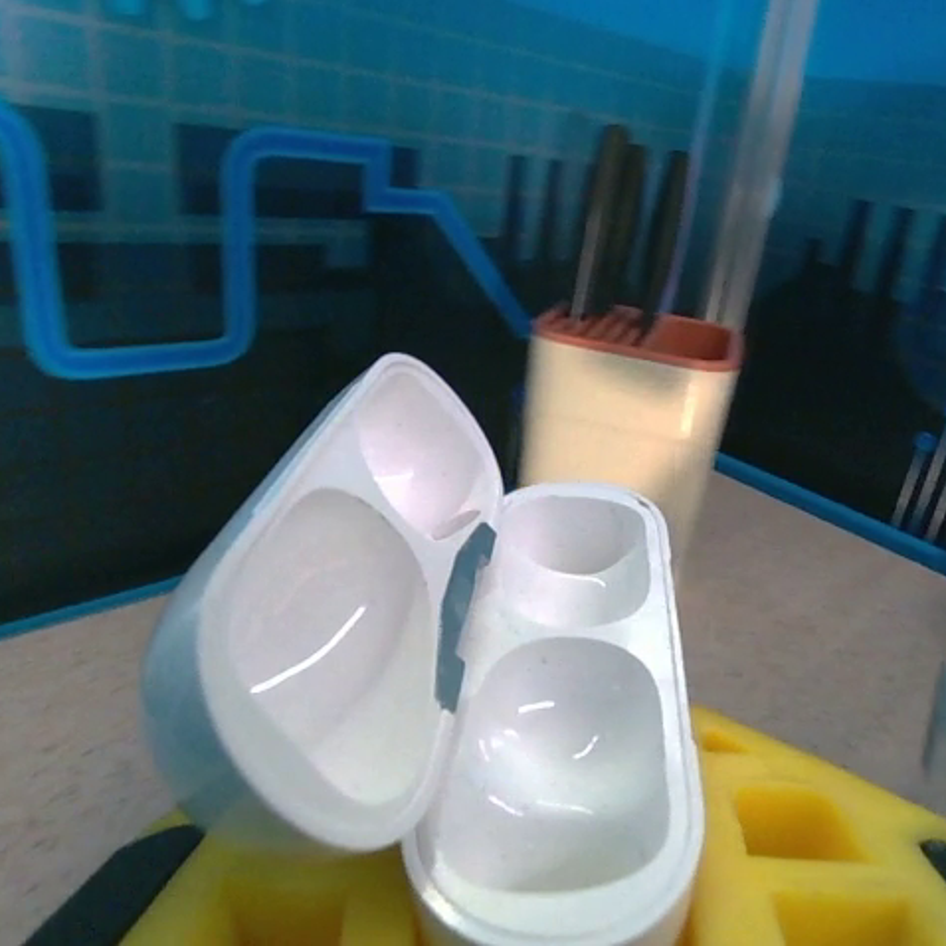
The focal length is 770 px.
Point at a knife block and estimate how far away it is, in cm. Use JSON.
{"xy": [624, 410], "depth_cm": 47.2}
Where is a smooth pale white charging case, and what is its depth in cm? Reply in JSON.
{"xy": [422, 660], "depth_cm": 6.4}
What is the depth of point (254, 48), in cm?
46.4
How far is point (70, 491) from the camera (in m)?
0.483
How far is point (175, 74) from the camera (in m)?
0.440
